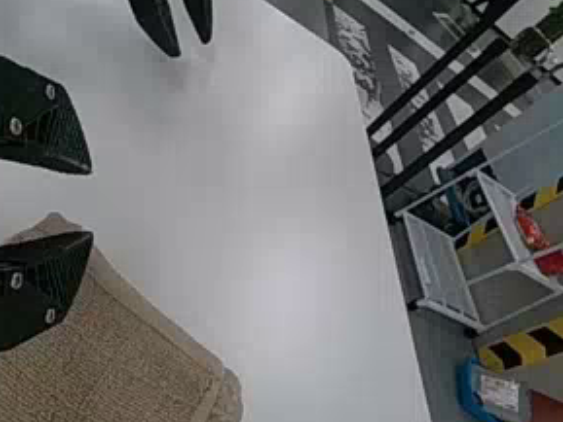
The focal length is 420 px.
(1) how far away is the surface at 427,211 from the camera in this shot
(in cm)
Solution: It's roughly 261.8 centimeters from the lens.
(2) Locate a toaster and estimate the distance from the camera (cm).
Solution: This photo doesn't show any toaster.
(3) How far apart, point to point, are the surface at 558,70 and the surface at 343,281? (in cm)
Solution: Close to 835.0 centimeters.
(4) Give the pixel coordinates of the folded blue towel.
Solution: This photo doesn't show any folded blue towel.
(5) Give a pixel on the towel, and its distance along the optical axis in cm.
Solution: 100,368, 24.1 centimeters
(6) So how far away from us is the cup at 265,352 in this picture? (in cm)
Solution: I don't see the cup anywhere in the frame.
